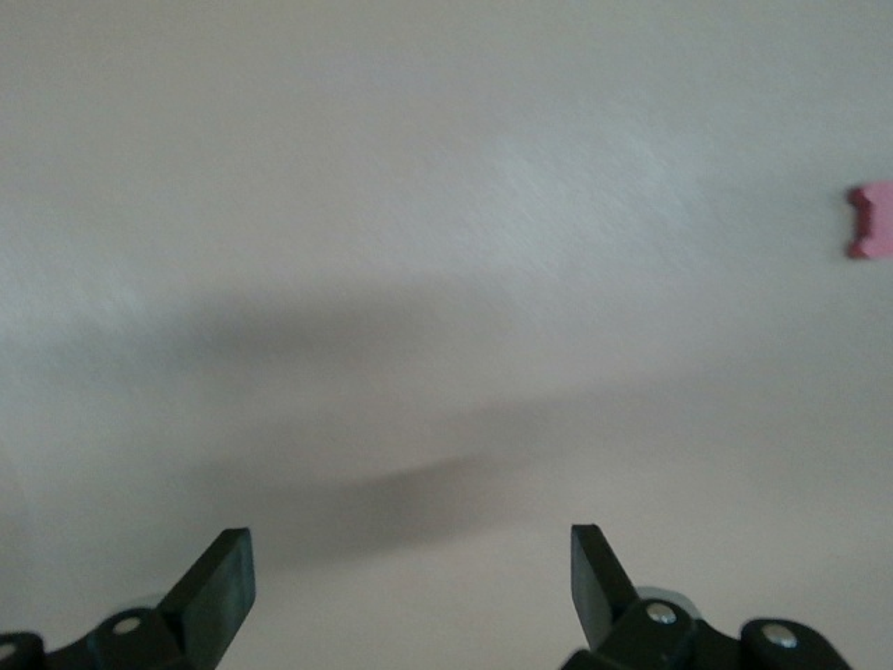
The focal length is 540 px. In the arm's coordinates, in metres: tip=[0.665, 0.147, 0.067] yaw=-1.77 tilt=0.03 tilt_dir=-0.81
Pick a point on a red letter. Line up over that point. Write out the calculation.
Red letter: at (871, 221)
Going straight down, the gripper lands at: (420, 457)
Gap right in the picture ≈ 0.198 m
Gap up in the picture ≈ 0.100 m
Picture right, in the arm's axes = (cos(yaw), sin(yaw)) = (cos(-1.77), sin(-1.77)) = (-0.198, -0.980)
Picture up, in the arm's axes = (-sin(yaw), cos(yaw)) = (0.980, -0.198)
Move = gap right × picture right + gap up × picture up = 0.198 × (-0.198, -0.980) + 0.100 × (0.980, -0.198) = (0.059, -0.214) m
Target = tip + move = (0.665, 0.147) + (0.059, -0.214) = (0.724, -0.067) m
Length of the move = √(0.059² + (-0.214)²) = 0.222 m
Lined up already (within 0.02 m)? 0.222 ≥ 0.02, so no
